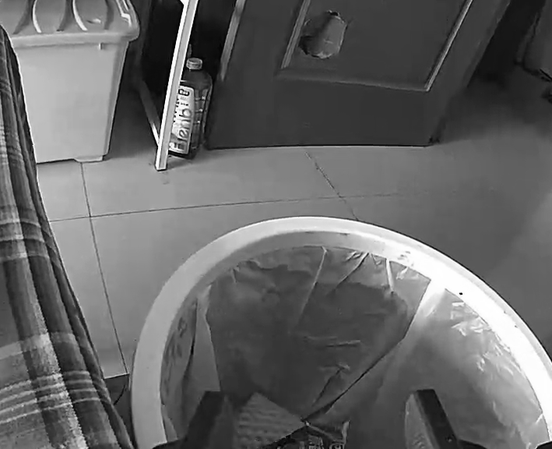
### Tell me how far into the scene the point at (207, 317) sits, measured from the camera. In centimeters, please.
Around 25.3 centimeters.

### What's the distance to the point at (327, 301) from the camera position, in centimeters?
Around 31.7 centimeters.

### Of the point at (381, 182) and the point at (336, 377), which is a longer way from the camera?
The point at (381, 182).

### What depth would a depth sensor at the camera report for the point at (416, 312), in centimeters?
Around 30.6 centimeters.

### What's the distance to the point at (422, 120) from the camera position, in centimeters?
Around 142.1 centimeters.

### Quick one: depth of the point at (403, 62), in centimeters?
Around 122.5 centimeters.

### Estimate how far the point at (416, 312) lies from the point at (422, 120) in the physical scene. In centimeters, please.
Around 123.2 centimeters.

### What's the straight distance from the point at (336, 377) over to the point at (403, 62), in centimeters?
Around 107.6 centimeters.

